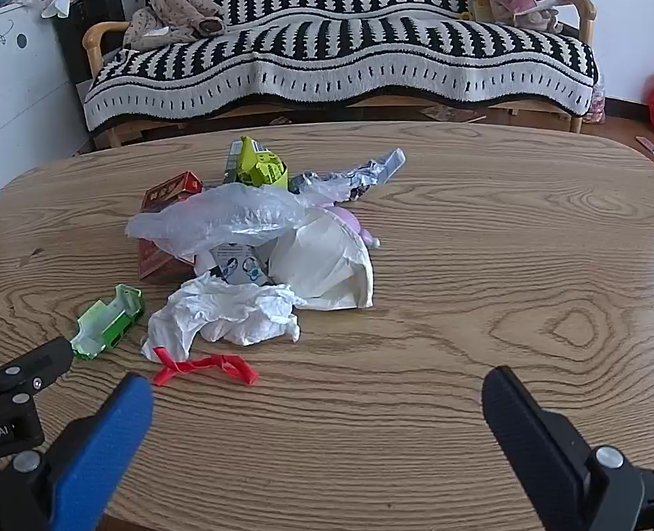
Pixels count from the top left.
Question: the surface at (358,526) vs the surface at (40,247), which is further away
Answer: the surface at (40,247)

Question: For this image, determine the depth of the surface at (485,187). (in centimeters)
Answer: 42.1 centimeters

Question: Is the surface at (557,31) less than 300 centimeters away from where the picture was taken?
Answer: yes

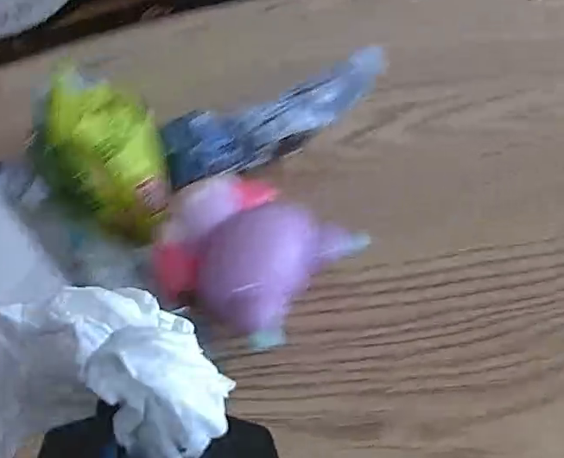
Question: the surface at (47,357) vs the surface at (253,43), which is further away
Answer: the surface at (253,43)

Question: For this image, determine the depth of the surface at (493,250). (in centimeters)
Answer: 23.0 centimeters

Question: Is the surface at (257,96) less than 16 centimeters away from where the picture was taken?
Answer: no

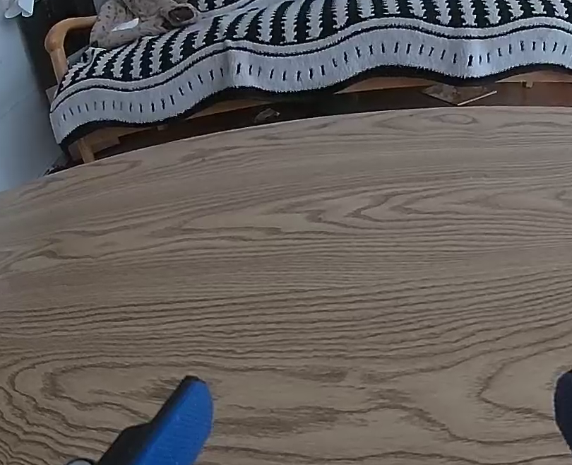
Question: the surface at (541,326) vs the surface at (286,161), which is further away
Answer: the surface at (286,161)

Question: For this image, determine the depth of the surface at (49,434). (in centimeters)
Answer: 25.7 centimeters

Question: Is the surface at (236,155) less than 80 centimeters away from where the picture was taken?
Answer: yes

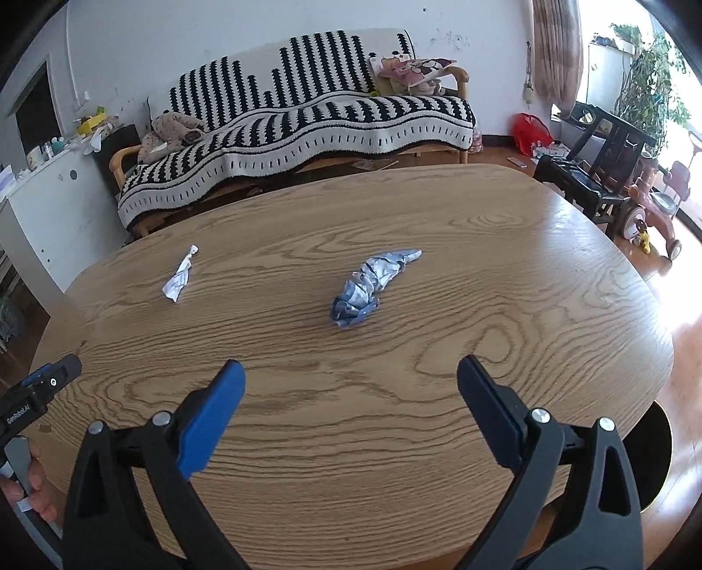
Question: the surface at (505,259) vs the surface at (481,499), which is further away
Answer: the surface at (505,259)

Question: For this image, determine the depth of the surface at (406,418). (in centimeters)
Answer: 18.1 centimeters

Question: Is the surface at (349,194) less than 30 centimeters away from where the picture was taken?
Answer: no

